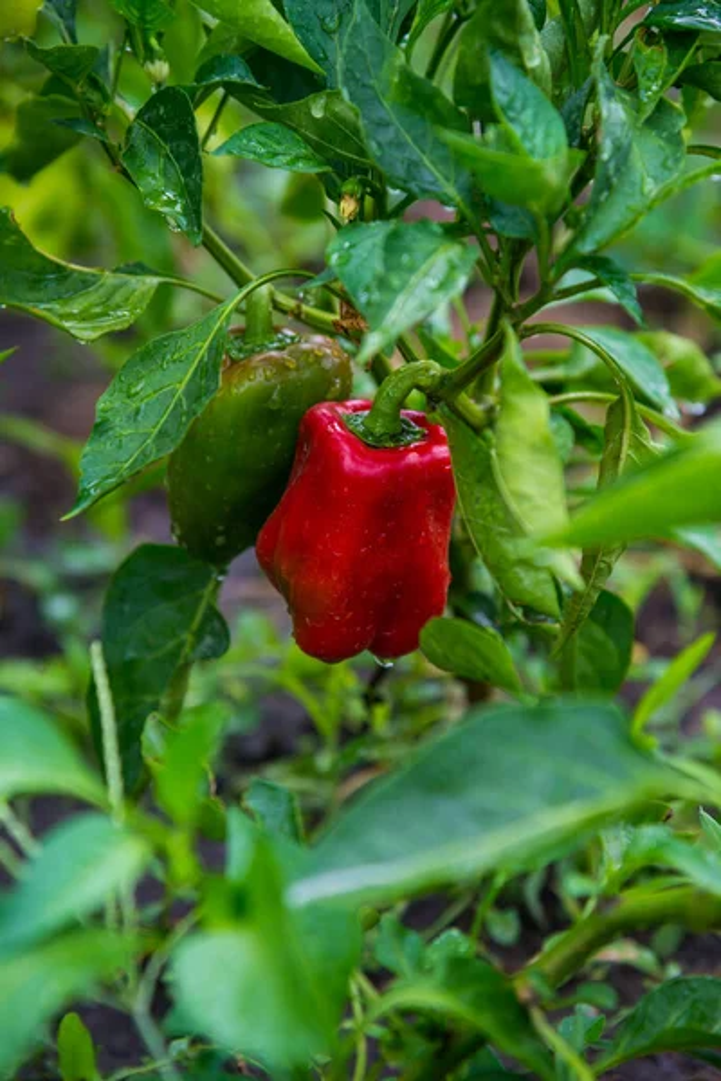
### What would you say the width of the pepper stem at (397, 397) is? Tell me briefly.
Approximately 1.0 cm.

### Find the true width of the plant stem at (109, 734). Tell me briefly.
0.4 cm or so.

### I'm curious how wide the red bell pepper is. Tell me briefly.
Maybe 6.7 cm.

